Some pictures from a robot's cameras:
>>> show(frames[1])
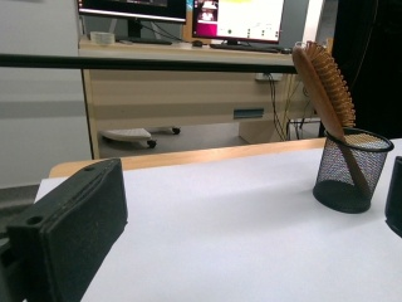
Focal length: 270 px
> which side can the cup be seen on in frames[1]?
right
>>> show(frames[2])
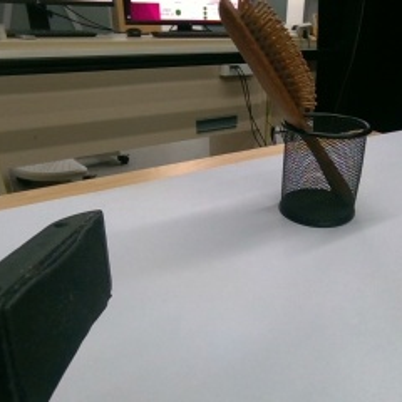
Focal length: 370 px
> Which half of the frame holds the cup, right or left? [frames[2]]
right
